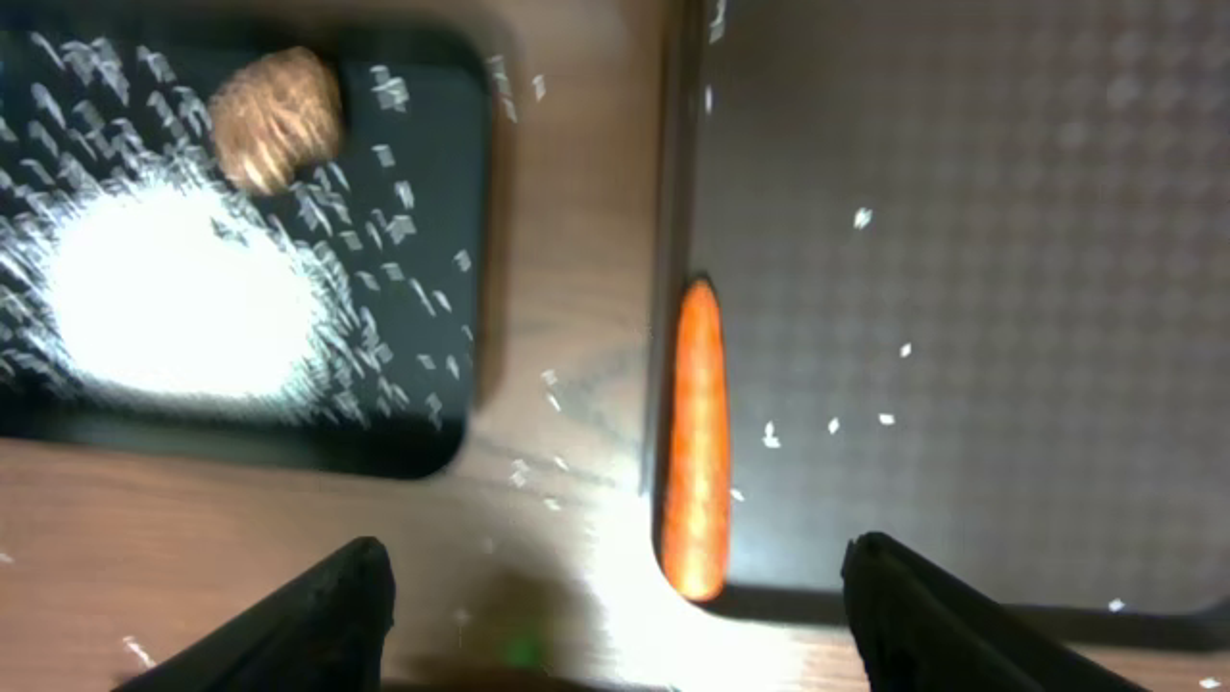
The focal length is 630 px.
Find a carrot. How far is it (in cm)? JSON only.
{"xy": [698, 479], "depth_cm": 26.5}
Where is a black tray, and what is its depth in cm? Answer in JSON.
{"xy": [946, 164], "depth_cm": 26.6}
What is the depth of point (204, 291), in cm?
29.1
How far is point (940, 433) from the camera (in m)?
0.282
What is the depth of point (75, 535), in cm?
31.6
